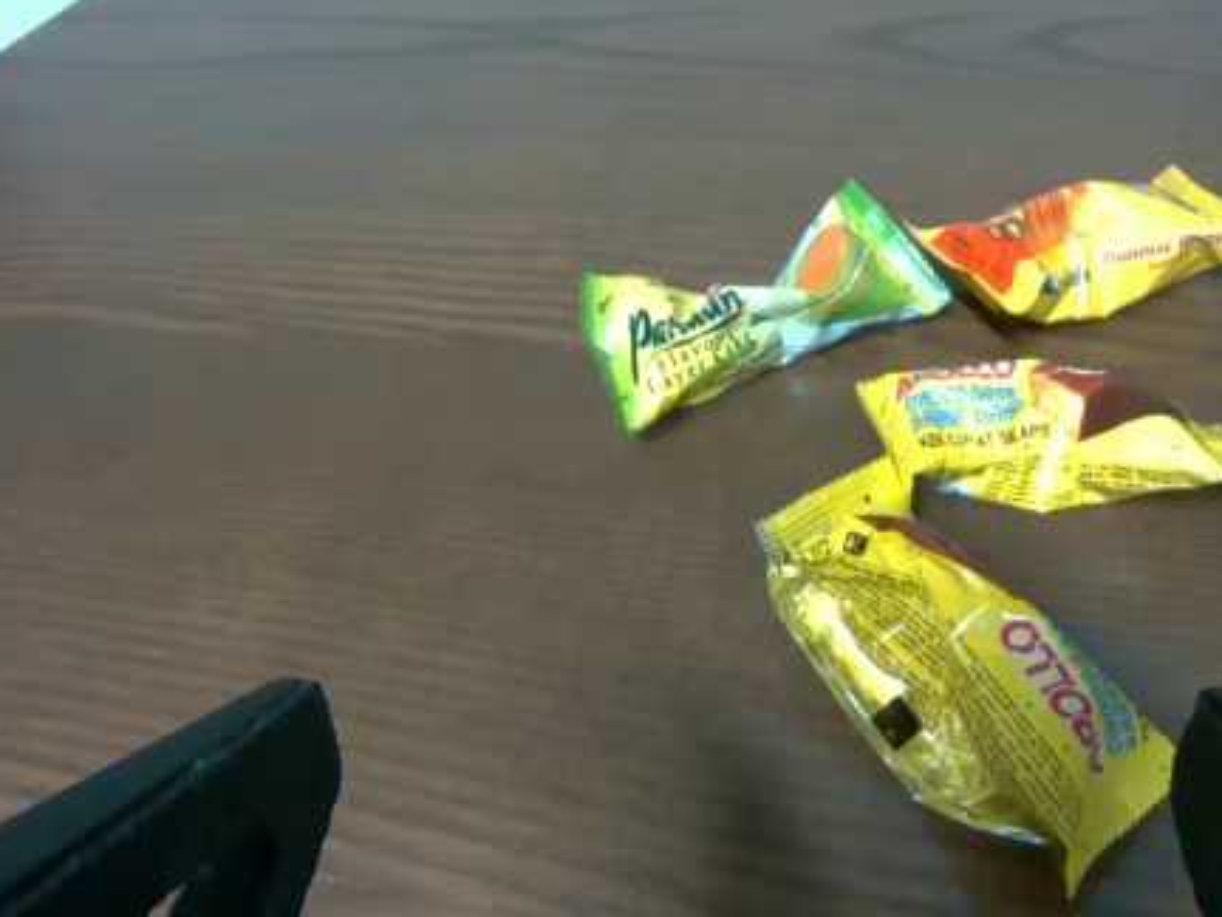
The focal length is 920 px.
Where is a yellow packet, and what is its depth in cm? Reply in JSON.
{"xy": [1014, 737], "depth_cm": 19.9}
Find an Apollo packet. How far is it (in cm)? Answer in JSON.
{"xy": [1039, 437], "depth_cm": 26.5}
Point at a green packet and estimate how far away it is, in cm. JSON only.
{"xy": [680, 341], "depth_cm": 29.3}
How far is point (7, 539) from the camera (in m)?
0.290
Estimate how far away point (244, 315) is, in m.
0.361
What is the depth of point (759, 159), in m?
0.413
